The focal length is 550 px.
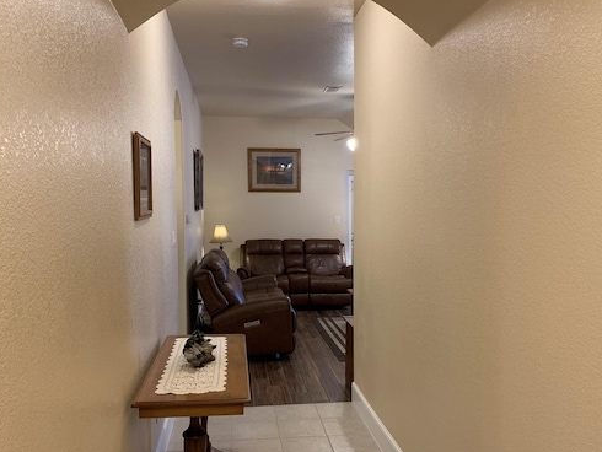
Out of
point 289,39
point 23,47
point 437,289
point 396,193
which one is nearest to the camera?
point 23,47

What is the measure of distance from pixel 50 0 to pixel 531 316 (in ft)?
4.80

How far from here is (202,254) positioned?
304 inches

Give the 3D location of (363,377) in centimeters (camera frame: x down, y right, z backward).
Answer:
(102, 42, -369)

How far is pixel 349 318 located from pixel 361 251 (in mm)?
946

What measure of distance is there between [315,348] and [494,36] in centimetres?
424

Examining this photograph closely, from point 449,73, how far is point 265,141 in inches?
247

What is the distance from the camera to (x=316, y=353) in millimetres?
5373

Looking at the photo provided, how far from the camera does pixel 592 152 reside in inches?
50.9

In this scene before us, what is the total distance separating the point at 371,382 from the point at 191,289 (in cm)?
269

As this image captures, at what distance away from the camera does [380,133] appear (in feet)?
10.3

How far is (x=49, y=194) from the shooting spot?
1220mm

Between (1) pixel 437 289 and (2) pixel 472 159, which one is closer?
(2) pixel 472 159

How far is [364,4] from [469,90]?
5.64 ft

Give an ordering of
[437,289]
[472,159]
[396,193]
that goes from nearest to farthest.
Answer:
[472,159] < [437,289] < [396,193]

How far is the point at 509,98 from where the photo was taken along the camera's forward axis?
1.69 metres

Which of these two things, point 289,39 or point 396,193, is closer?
point 396,193

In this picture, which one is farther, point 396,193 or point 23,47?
point 396,193

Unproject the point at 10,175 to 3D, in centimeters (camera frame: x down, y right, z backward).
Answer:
(-9, -52, -100)

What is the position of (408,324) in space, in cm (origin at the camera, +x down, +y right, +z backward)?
(48, 52, -268)

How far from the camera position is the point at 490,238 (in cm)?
181

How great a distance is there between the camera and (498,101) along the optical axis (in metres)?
1.76

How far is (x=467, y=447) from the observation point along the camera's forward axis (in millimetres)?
1999
